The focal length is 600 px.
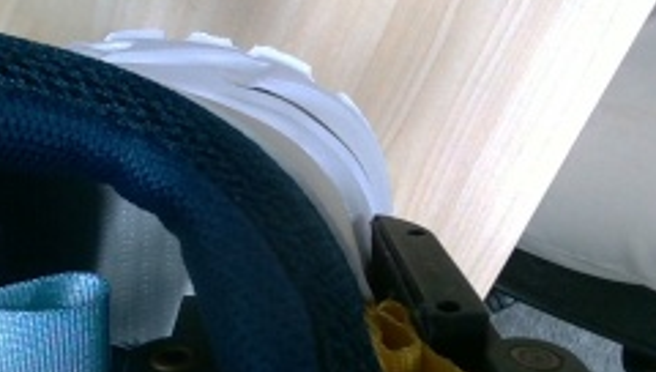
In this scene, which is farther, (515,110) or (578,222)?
(578,222)

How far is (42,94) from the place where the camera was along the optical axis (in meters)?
0.063

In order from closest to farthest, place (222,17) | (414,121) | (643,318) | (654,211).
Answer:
(222,17)
(414,121)
(654,211)
(643,318)

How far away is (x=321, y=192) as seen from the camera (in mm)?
96

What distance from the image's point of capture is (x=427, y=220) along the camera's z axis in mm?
304

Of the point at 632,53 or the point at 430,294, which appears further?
the point at 632,53

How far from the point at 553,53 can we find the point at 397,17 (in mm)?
75

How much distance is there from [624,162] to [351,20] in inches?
9.14

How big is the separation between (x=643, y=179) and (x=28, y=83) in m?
0.419

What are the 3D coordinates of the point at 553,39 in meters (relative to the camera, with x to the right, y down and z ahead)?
(0.103, -0.067, 0.292)

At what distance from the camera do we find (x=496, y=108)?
29.6 centimetres

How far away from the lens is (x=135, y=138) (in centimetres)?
6.6

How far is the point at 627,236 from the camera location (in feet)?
1.405

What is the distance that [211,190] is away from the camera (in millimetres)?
66

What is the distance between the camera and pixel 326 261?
69mm

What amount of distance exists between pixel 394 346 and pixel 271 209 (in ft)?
0.089

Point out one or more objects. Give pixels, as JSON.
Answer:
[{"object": "navy mesh collar", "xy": [97, 157]}]

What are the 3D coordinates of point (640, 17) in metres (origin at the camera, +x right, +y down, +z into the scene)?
(0.143, -0.077, 0.295)
